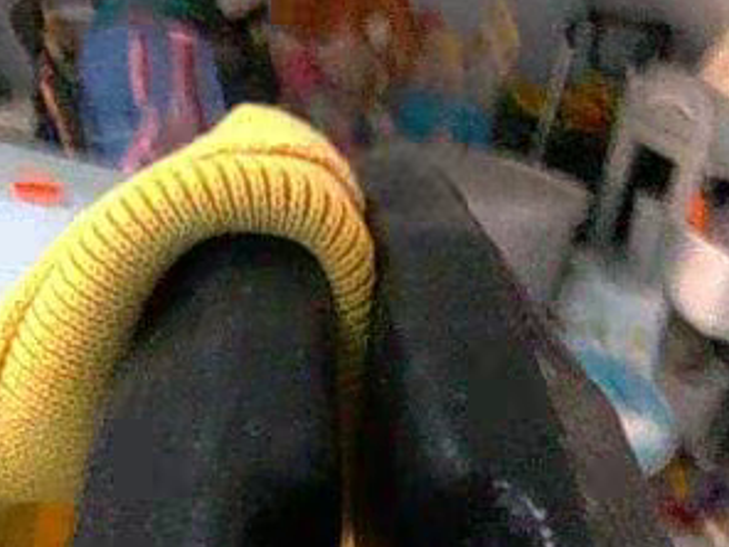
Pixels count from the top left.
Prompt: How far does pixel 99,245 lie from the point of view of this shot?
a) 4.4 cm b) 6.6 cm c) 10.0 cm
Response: b)

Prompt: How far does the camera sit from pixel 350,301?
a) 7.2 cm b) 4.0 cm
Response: a)

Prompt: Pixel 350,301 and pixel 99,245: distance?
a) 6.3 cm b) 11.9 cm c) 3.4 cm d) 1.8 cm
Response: d)

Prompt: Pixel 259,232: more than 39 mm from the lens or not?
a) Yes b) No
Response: a)

